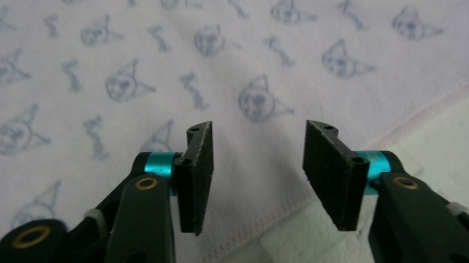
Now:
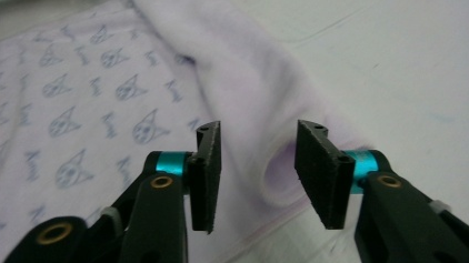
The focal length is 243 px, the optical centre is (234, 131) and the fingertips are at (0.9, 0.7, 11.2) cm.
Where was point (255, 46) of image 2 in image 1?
out of view
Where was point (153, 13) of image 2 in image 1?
out of view
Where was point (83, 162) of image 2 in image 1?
[36, 122]
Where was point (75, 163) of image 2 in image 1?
[23, 123]
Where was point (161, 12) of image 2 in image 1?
out of view
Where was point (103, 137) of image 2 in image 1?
[64, 90]
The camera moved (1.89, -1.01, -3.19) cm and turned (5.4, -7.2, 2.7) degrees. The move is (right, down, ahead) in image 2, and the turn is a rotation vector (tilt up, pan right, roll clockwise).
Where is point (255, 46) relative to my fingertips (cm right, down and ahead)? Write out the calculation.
Same point in image 1: out of view, so can't triangulate
Estimated depth ≈ 20.5 cm
Right of the camera = (x - centre x) · depth / focal length = (255 - 234) · 20.5 / 243 = 1.8 cm
Down from the camera = (y - centre y) · depth / focal length = (46 - 131) · 20.5 / 243 = -7.2 cm
Offset = (right, down, depth) - fingertips = (1.8, -7.2, 20.5) - (0.9, 0.7, 11.2) = (0.9, -7.9, 9.3) cm
Between the fingers? no
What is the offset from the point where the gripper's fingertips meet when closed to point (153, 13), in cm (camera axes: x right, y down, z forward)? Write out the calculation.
Same point in image 1: out of view, so can't triangulate
Estimated depth ≈ 26.0 cm
Right of the camera ≈ -8.7 cm
Down from the camera ≈ -12.8 cm
Offset = (right, down, depth) - fingertips = (-8.7, -12.8, 26.0) - (0.9, 0.7, 11.2) = (-9.6, -13.5, 14.8) cm
Between the fingers? no
